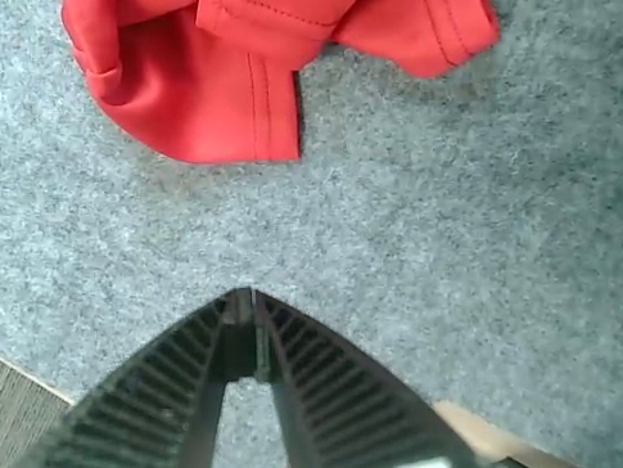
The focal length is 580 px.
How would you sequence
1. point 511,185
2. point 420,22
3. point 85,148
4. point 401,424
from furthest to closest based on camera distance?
point 85,148 → point 511,185 → point 420,22 → point 401,424

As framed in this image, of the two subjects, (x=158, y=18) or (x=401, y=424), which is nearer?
(x=401, y=424)

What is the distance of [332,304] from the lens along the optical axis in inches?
9.68

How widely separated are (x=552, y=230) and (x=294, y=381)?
0.163 meters

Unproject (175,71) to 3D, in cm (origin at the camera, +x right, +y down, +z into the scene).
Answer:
(-5.5, -6.5, 22.8)

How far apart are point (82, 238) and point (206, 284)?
6.0 cm

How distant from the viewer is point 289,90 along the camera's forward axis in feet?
0.745

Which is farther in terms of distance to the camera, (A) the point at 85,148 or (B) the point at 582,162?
(A) the point at 85,148

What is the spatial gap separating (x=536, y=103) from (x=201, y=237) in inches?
5.70

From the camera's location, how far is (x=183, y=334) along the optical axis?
0.374 feet

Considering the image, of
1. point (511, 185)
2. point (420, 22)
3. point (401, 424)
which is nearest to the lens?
point (401, 424)

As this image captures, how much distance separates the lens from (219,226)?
247mm

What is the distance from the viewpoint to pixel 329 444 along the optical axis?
3.32 inches

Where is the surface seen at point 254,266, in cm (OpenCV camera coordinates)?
(-2.4, 1.4, 24.8)

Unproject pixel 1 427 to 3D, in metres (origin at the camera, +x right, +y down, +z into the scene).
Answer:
(-0.584, 0.364, 1.091)

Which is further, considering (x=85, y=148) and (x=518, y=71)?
(x=85, y=148)

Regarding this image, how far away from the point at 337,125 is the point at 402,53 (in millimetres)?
40

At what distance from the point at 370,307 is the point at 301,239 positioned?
40 mm

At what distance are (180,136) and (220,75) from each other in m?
0.030

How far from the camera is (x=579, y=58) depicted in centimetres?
21.7

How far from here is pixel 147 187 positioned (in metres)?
0.248

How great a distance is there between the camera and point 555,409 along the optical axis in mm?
237

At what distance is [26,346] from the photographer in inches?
10.60
